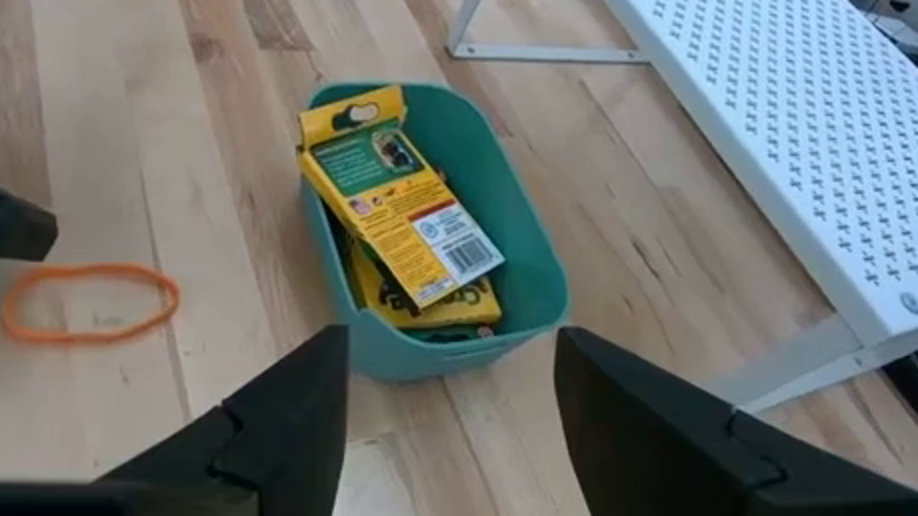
the teal bin located at (529, 269) horizontal side vs hand:
right
forward gap from the fingertips along the approach axis to the crayon boxes located at (403, 207):
21.9 centimeters
left/right shift for the crayon boxes located at (403, 207):
left by 0.6 centimeters
